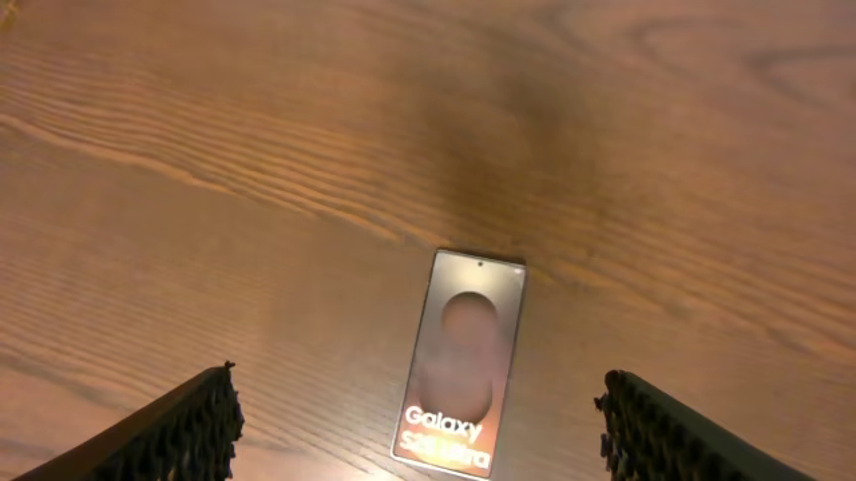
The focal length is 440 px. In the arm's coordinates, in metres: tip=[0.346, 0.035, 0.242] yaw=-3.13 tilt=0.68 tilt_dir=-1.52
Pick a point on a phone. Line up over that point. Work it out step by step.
Phone: pixel (450, 416)
Where the gripper would land: (439, 354)
Gap right in the image: about 0.007 m
Gap up in the image: about -0.046 m
Image right, in the arm's axes = (cos(yaw), sin(yaw)) = (cos(-3.13), sin(-3.13)) = (-1.000, -0.012)
Image up, in the arm's axes = (-sin(yaw), cos(yaw)) = (0.012, -1.000)
Move = gap right * image right + gap up * image up = 0.007 * (-1.000, -0.012) + (-0.046) * (0.012, -1.000) = (-0.008, 0.046) m
New position = tip + move = (0.346, 0.035) + (-0.008, 0.046) = (0.338, 0.081) m
Distance to move = sqrt((-0.008)^2 + 0.046^2) = 0.047 m
Already lined up (within 0.02 m)? 0.047 >= 0.02, so no
